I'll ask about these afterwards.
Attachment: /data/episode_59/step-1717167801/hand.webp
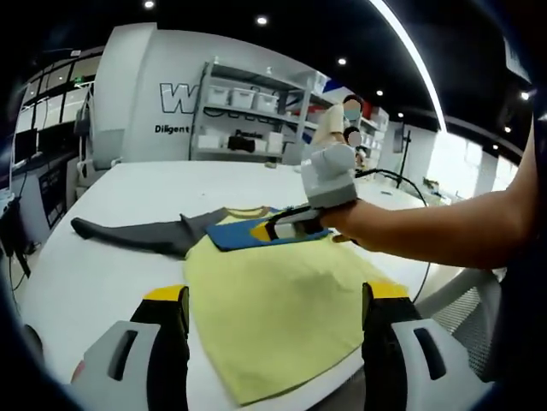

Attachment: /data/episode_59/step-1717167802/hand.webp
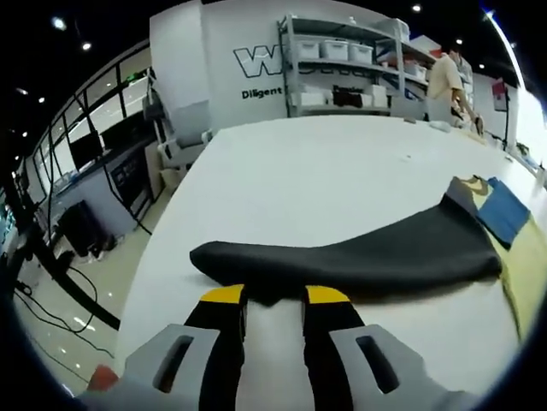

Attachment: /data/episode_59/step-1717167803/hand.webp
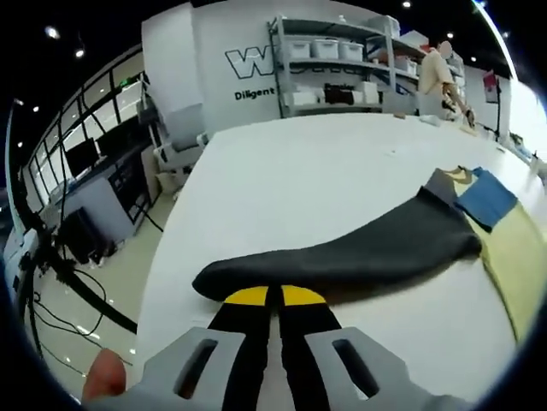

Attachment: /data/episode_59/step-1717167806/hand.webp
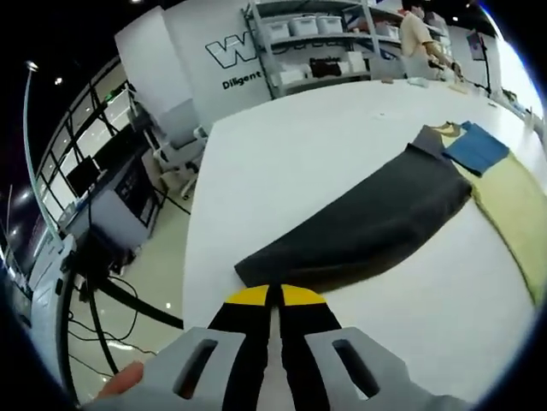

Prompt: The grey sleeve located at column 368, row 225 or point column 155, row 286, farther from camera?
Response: point column 155, row 286

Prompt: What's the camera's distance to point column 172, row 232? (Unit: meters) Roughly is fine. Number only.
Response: 1.5

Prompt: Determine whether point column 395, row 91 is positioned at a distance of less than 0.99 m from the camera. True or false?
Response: True

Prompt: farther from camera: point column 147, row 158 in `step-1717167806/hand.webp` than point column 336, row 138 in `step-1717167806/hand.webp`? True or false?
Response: True

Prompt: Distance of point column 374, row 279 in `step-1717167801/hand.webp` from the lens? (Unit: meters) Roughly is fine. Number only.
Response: 0.3

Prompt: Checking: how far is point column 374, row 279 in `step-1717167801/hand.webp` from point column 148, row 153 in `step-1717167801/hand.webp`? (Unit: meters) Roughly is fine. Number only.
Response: 2.8

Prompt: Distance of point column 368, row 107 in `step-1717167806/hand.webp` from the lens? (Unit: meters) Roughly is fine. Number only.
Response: 0.4

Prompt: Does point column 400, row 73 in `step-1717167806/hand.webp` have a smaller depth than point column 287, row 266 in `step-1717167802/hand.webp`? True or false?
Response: False

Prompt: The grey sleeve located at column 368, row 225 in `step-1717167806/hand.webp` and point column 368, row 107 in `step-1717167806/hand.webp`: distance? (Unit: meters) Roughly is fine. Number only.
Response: 0.5

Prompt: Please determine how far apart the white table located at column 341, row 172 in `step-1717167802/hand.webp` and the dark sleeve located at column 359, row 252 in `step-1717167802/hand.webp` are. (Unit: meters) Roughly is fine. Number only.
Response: 0.2

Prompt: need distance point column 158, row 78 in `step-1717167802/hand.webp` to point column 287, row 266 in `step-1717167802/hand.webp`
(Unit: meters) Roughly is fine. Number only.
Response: 2.4

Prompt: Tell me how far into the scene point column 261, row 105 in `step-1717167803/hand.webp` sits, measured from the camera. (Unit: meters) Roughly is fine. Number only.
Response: 2.2

